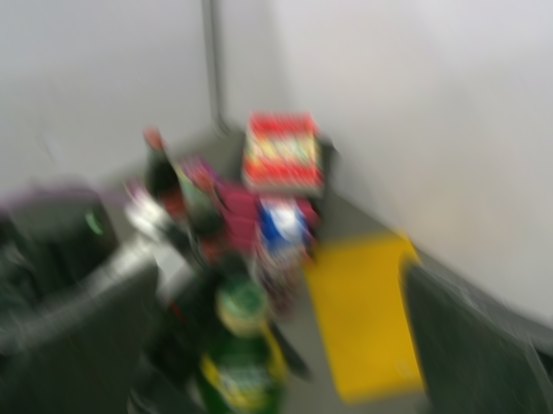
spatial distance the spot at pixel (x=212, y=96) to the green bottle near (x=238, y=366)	40.2 in
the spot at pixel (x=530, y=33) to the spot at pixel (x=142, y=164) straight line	37.1 in
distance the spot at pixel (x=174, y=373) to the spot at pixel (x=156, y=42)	34.3 in
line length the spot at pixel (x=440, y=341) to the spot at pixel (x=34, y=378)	3.9 in
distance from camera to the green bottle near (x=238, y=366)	10.2 in
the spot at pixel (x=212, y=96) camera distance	46.3 in
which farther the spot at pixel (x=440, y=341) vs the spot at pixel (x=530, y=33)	the spot at pixel (x=530, y=33)
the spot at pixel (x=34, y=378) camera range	3.0 in
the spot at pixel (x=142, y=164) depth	44.8 in
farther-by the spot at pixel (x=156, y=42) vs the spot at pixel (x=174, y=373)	26.3 in
